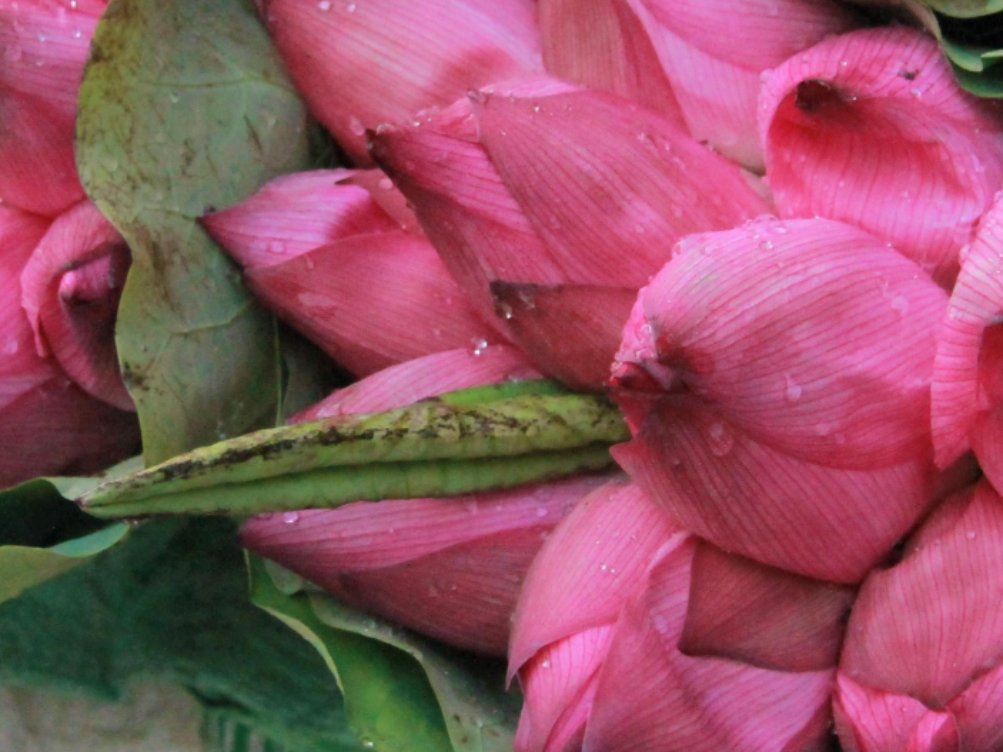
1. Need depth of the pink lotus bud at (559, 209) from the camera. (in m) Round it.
Somewhere near 0.98 meters.
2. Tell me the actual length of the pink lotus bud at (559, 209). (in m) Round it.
It comes to about 0.10 meters.
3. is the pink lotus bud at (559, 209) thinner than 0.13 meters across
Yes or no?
Yes.
